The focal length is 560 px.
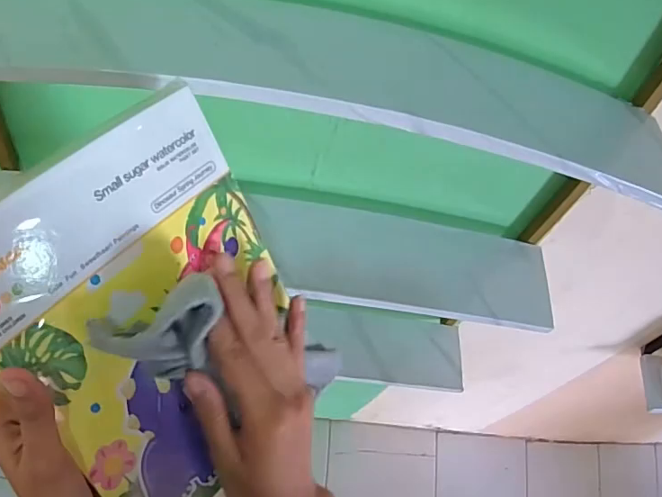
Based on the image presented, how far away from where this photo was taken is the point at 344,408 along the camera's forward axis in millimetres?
1349

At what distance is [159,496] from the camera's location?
0.863 ft

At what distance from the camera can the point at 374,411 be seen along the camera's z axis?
1.279 meters

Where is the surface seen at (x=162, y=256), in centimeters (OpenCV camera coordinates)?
(-8.2, 0.3, 26.2)

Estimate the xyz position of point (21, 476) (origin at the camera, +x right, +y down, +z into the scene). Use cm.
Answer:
(-13.4, 10.2, 20.3)

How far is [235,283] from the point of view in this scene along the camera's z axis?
0.283m

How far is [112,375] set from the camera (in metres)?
0.240

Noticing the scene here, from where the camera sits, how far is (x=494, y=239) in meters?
0.622

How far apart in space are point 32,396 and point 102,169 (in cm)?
10.7

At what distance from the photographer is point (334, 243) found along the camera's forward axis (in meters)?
0.559

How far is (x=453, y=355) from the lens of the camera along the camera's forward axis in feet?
2.651

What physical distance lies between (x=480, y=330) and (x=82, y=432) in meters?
0.924

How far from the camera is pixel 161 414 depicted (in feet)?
0.866

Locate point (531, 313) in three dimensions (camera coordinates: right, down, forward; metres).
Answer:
(0.227, 0.063, 0.587)

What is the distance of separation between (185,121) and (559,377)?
98.0 cm
